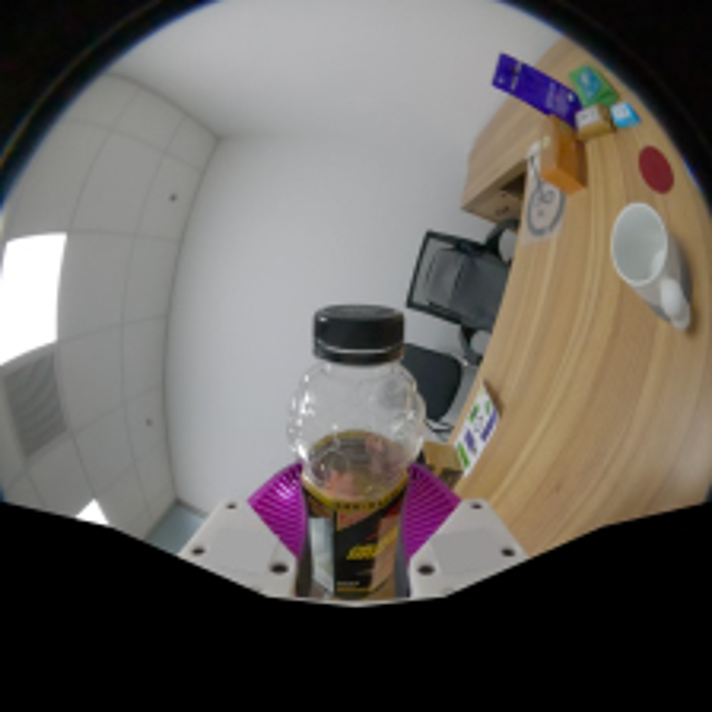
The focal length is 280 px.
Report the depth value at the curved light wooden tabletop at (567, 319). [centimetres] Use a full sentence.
The distance between the lens and the curved light wooden tabletop at (567, 319) is 34.1 centimetres.
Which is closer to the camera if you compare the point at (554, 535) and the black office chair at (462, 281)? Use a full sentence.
In the depth comparison of the point at (554, 535) and the black office chair at (462, 281), the closer one is the point at (554, 535).
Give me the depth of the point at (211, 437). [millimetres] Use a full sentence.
The distance from the camera to the point at (211, 437) is 2039 millimetres.
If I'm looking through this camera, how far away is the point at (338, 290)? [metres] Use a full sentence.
The estimated depth of the point at (338, 290) from the camera is 1.710 metres.
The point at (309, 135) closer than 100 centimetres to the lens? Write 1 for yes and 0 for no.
0
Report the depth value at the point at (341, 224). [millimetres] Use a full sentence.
The camera sees the point at (341, 224) at a depth of 1614 millimetres.
